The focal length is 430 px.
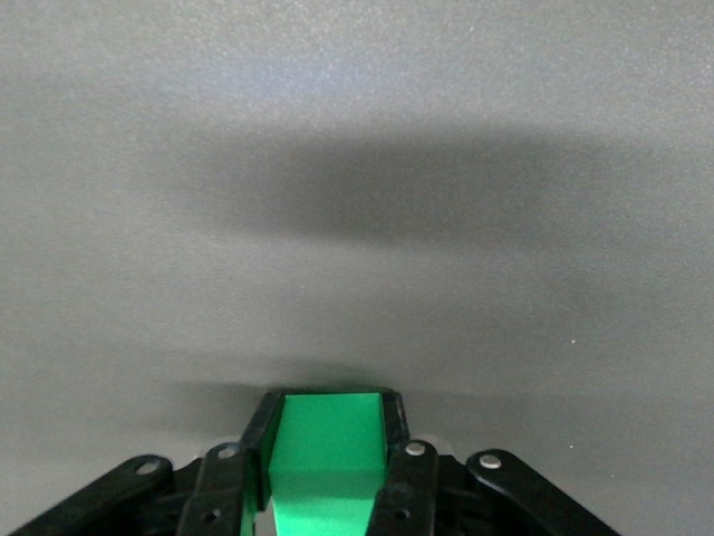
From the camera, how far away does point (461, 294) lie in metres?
0.137

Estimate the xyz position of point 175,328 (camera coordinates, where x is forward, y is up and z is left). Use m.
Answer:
(0.144, -0.019, 0.062)

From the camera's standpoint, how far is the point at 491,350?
0.144 m

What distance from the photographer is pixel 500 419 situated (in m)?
0.155

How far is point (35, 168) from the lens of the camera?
0.408ft

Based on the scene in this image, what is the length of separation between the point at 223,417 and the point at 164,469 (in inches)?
1.88

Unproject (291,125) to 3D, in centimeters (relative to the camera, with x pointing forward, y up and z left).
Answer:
(11.9, 4.0, 1.9)

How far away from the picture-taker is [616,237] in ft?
0.421

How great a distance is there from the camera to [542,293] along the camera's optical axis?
136 millimetres

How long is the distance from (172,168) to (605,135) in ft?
0.399

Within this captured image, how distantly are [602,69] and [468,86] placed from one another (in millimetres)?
35

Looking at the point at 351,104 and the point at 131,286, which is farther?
the point at 131,286

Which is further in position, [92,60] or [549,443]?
[549,443]

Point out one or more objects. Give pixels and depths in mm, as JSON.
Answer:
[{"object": "green cube", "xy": [326, 458], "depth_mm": 123}]

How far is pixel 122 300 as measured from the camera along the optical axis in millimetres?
140

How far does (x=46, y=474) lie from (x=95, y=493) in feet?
0.320

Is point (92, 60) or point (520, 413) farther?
point (520, 413)

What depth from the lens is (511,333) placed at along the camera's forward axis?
0.464 ft
